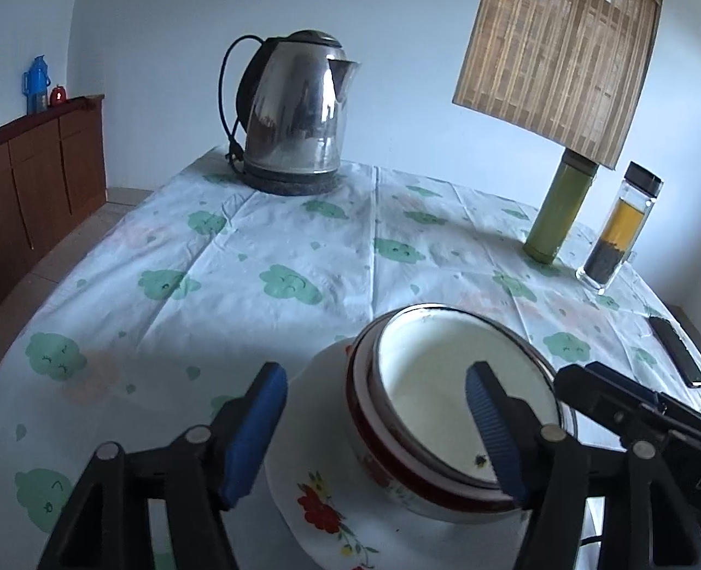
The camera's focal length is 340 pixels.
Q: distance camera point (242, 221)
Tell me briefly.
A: Looks like 15.7 inches.
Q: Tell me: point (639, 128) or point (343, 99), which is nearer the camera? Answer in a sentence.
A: It looks like point (343, 99) is nearer.
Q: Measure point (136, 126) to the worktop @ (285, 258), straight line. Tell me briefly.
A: 81.2 inches or so.
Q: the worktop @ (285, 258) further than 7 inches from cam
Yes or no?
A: Yes
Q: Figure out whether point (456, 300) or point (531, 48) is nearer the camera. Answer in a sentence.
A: That's point (456, 300).
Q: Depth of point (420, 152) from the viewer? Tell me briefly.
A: Somewhere near 66.6 inches.
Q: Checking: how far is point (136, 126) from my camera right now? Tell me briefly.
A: About 64.1 inches from the camera.
